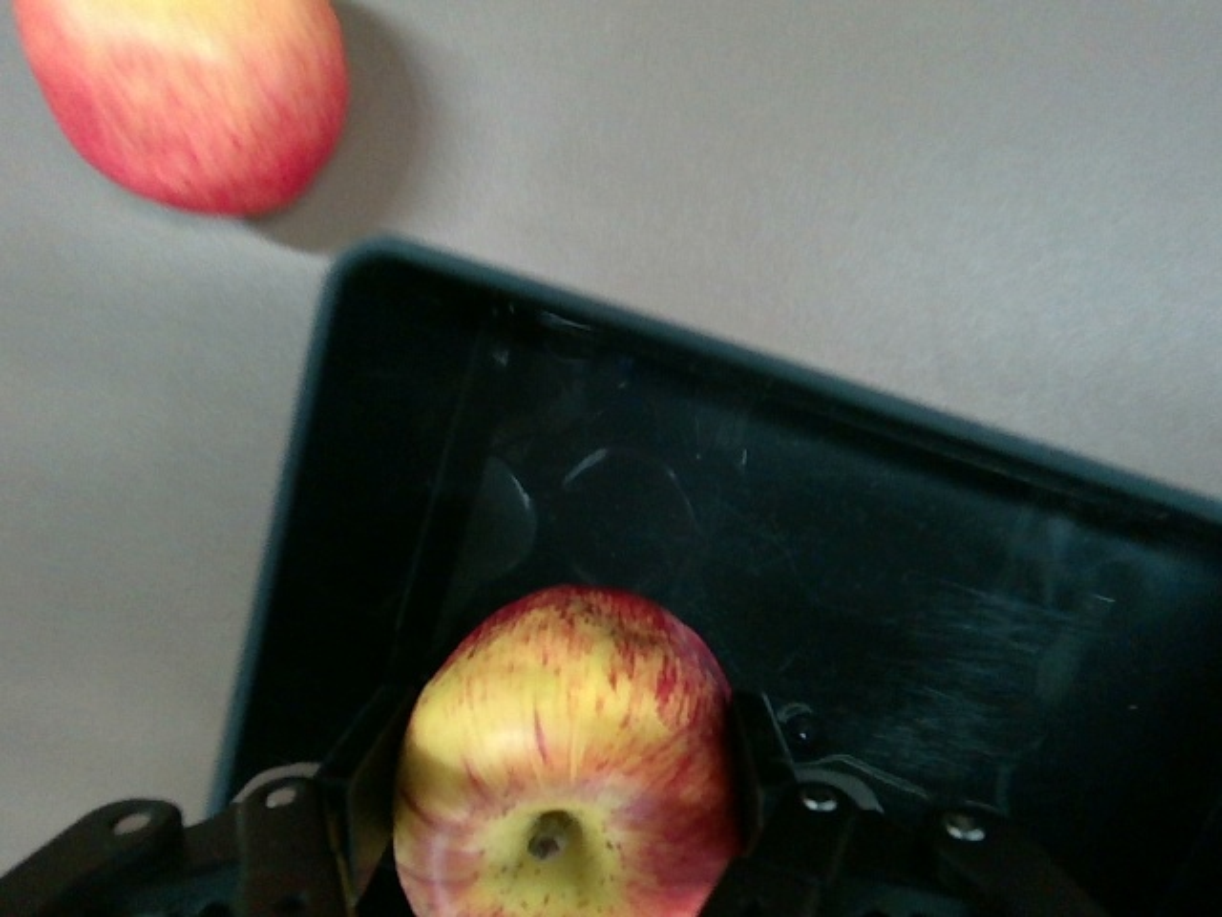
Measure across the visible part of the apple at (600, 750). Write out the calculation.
Physical size ≈ 5.8 cm
Edges: (401, 750), (726, 750)
Size in the image = 726 − 401 = 325 px
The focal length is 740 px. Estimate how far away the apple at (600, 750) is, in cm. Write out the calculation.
Distance from the camera = focal length × physical size ÷ size in the image = 740 × 5.8 ÷ 325 = 13.2 cm
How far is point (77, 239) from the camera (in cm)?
25.3
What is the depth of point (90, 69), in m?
0.173
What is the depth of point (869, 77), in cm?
22.8
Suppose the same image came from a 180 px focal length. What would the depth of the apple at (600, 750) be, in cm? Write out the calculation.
Distance from the camera = focal length × physical size ÷ size in the image = 180 × 5.8 ÷ 325 = 3.2 cm
